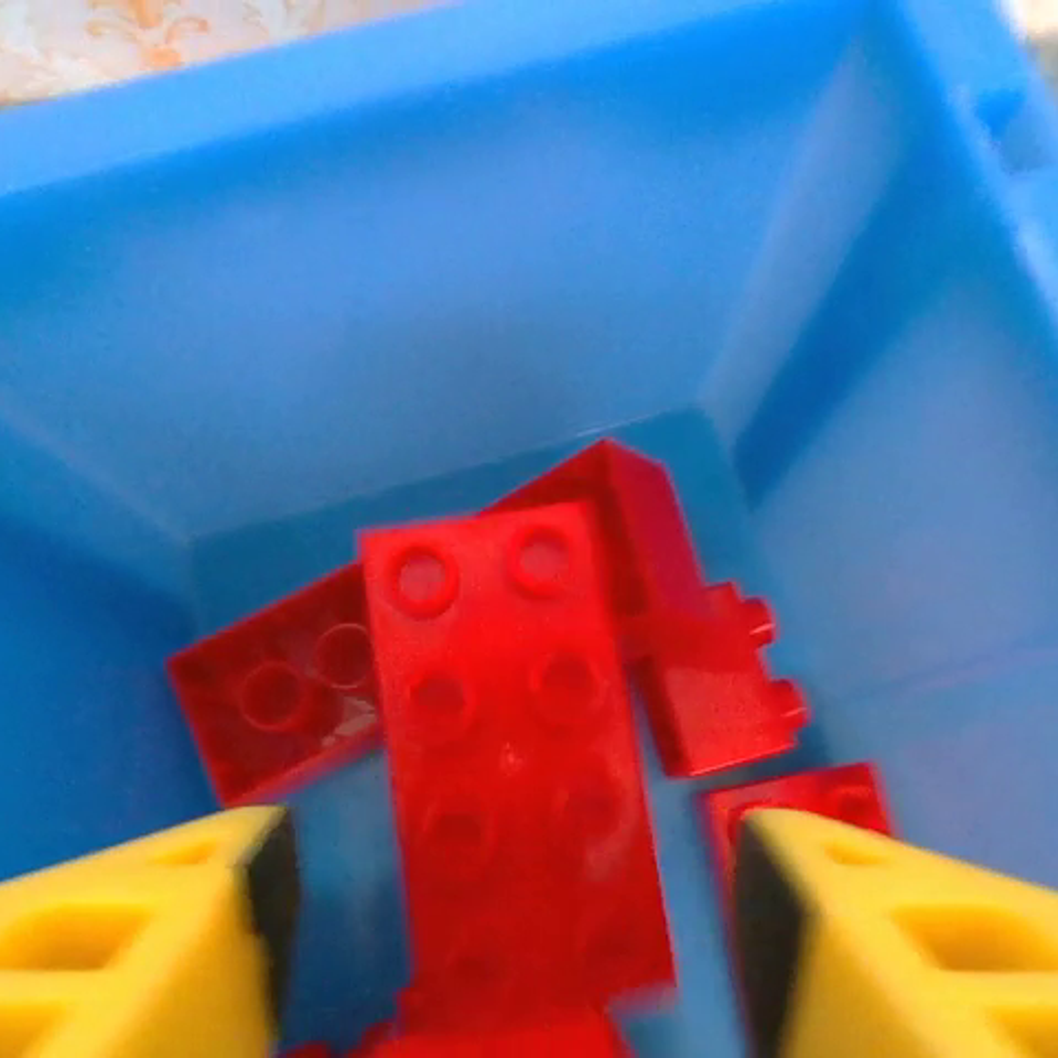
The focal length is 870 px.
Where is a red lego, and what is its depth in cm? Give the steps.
Position in the image: (274, 688)
Edge pixels: (254, 614), (331, 767)
Span in pixels = sqrt((331 - 254)**2 + (767 - 614)**2) = 171 px
Real span ~ 3.3 cm
Distance from the camera = focal length * real span / span in pixels = 870 * 3.3 / 171 = 16.8 cm
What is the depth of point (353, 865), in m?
0.176
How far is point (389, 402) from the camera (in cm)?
16.3
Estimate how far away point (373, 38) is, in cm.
10.2
